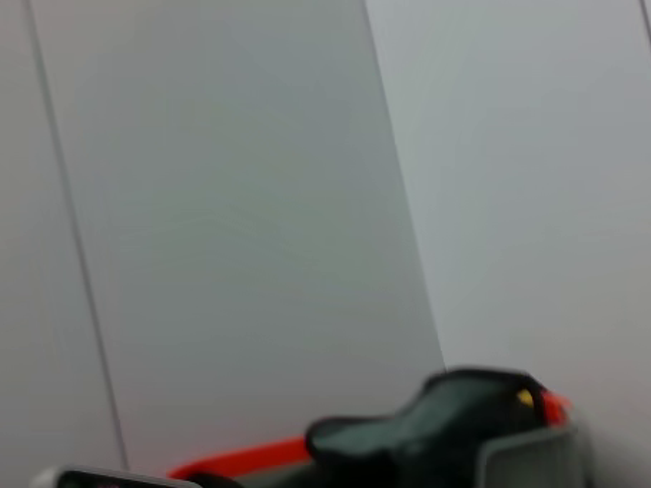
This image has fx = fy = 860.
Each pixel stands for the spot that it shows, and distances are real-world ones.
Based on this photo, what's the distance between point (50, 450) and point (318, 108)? Roughly 0.47 m.
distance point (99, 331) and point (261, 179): Roughly 0.24 m.
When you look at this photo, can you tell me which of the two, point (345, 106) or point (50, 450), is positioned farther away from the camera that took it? Point (345, 106).
